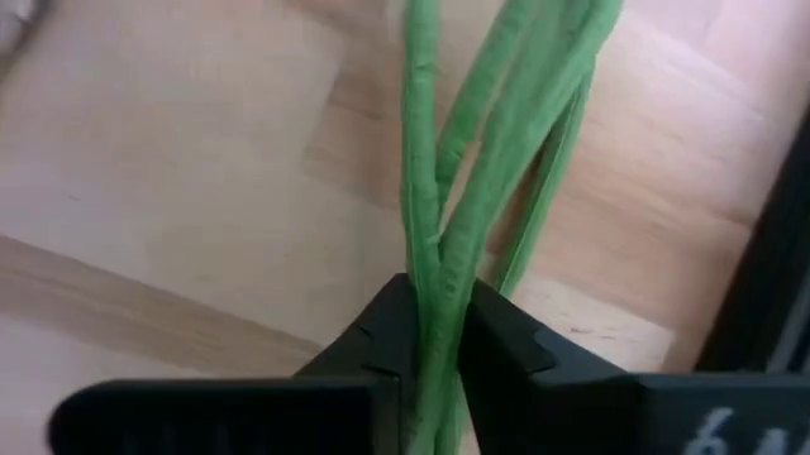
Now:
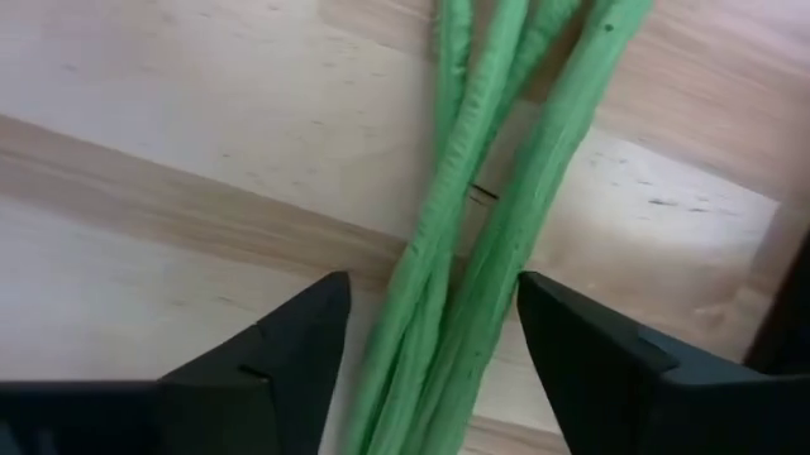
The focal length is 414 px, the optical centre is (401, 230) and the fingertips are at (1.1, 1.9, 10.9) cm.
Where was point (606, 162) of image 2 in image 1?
[535, 296]
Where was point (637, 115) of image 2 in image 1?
[558, 259]
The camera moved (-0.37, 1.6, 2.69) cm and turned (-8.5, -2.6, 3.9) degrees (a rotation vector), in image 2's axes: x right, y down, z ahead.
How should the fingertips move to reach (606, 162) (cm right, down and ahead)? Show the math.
In image 1: (535, 296)
Lens distortion: small
With the camera's turn undone = (535, 296) rotated by (8.5, 2.6, -3.9) degrees = (557, 225)
Parallax in y = 225 - 162 = 63 px
Pixels from centre = 225 - 230 = -5 px
Depth = (focal length × move down - pixels from centre × move ahead) / parallax = (414 × 1.6 - (-5) × 2.69) / 63 = (662.4 - (-13.45)) / 63 = 675.85 / 63 = 10.7 cm
Right of the camera = (x - centre x) × depth / focal length = (606 - 401) × 10.7 / 414 = 5.3 cm
Down from the camera = (y - centre y) × depth / focal length = (162 - 230) × 10.7 / 414 = -1.8 cm
Offset = (right, down, depth) - fingertips = (5.3, -1.8, 10.7) - (1.1, 1.9, 10.9) = (4.2, -3.7, -0.2) cm
Between the fingers? no
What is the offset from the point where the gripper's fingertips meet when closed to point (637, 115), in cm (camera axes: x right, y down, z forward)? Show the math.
In image 1: (558, 259)
Lens distortion: small
With the camera's turn undone = (558, 259) rotated by (8.5, 2.6, -3.9) degrees = (580, 186)
Parallax in y = 186 - 115 = 71 px
Pixels from centre = 186 - 230 = -44 px
Depth = (focal length × move down - pixels from centre × move ahead) / parallax = (414 × 1.6 - (-44) × 2.69) / 71 = (662.4 - (-118.36)) / 71 = 780.76 / 71 = 11.0 cm
Right of the camera = (x - centre x) × depth / focal length = (637 - 401) × 11.0 / 414 = 6.3 cm
Down from the camera = (y - centre y) × depth / focal length = (115 - 230) × 11.0 / 414 = -3.1 cm
Offset = (right, down, depth) - fingertips = (6.3, -3.1, 11.0) - (1.1, 1.9, 10.9) = (5.2, -5.0, 0.1) cm
Between the fingers? no
